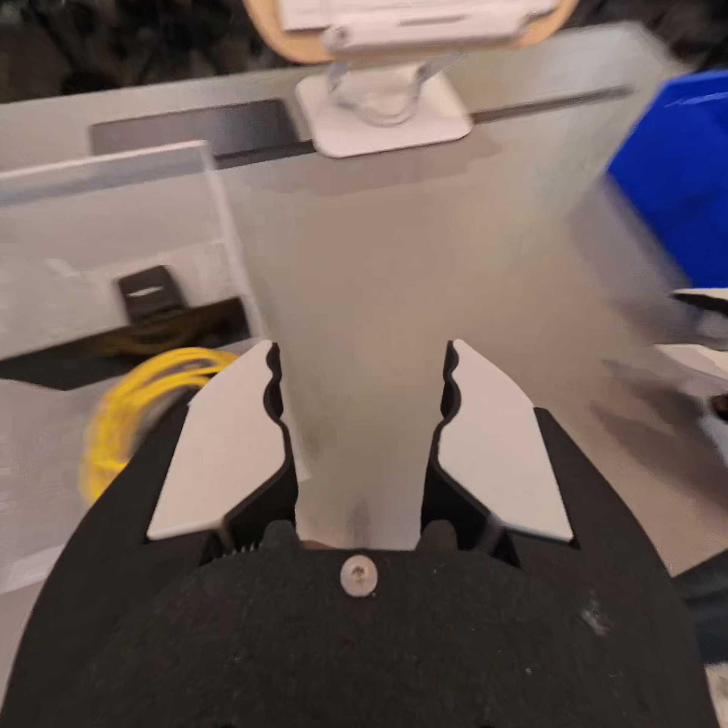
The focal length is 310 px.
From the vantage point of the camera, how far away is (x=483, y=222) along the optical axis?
38.9cm

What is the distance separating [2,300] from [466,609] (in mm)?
395

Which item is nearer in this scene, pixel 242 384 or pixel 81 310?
pixel 242 384

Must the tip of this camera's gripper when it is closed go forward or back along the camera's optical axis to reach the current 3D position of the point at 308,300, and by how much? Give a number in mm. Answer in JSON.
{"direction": "forward", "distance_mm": 192}

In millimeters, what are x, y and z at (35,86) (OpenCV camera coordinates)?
(-1493, -1264, 1390)

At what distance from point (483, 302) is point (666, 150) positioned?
11.13 inches

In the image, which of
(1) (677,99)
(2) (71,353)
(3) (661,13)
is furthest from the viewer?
(3) (661,13)

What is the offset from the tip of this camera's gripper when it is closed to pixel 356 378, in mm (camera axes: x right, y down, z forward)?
(-7, 25, 168)

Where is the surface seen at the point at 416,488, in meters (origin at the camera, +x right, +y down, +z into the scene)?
(0.048, 0.114, 0.281)

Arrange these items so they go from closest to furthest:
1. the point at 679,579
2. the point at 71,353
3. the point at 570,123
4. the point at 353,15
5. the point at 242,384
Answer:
1. the point at 242,384
2. the point at 71,353
3. the point at 353,15
4. the point at 679,579
5. the point at 570,123

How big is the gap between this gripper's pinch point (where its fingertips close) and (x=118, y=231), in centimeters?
31.8

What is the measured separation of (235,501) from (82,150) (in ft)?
1.783

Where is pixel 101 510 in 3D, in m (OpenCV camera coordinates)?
(-0.053, 0.030, 0.062)

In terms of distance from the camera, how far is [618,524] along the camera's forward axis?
60mm

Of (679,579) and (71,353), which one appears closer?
(71,353)

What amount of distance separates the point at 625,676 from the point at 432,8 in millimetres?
457

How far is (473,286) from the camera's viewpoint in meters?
0.356

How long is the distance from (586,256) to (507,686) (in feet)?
1.528

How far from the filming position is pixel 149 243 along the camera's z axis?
0.328 m

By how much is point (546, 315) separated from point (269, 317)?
12.25 inches

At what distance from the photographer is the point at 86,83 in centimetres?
134.7

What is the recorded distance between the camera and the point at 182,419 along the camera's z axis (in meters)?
0.084

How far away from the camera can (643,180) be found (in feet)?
1.284

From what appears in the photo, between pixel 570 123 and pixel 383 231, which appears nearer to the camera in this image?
pixel 383 231

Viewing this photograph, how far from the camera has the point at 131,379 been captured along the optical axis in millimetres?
270

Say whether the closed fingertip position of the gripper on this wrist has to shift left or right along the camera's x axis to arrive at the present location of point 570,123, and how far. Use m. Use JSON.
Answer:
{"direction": "right", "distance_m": 0.318}

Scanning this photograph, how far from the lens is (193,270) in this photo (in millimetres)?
337
